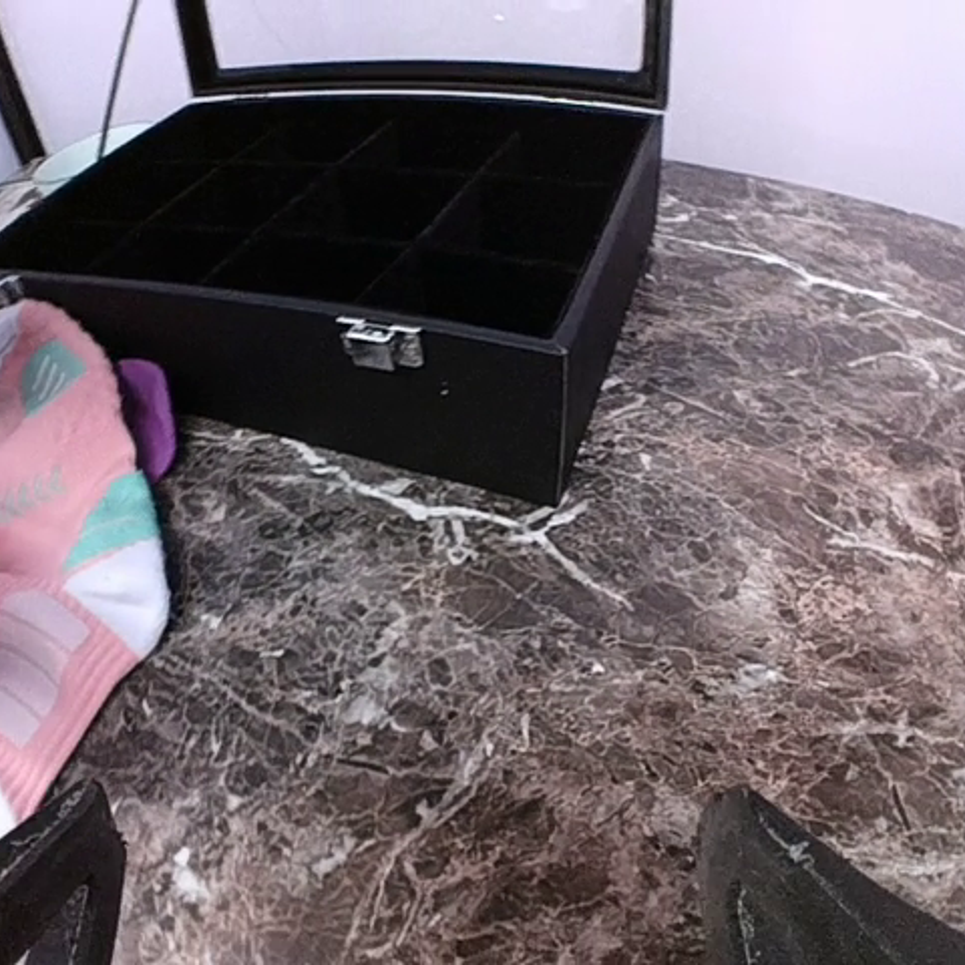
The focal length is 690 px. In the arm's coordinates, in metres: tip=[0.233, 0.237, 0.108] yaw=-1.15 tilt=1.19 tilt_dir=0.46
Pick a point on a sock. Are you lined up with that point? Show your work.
Sock: at (41, 634)
Spot straight below the gripper: (459, 911)
Offset right in the image ≈ -0.150 m
Offset up in the image ≈ 0.088 m
Image right, in the arm's axes = (cos(yaw), sin(yaw)) = (cos(-1.15), sin(-1.15)) = (0.408, -0.913)
Image up, in the arm's axes = (-sin(yaw), cos(yaw)) = (0.913, 0.408)
Move = offset right · image right + offset up · image up = -0.150 · (0.408, -0.913) + 0.088 · (0.913, 0.408) = (0.019, 0.173) m
Goal = tip + move = (0.233, 0.237) + (0.019, 0.173) = (0.252, 0.410) m
Distance to move = √(0.019² + 0.173²) = 0.174 m
Lined up (within 0.02 m)? 0.174 ≥ 0.02, so no
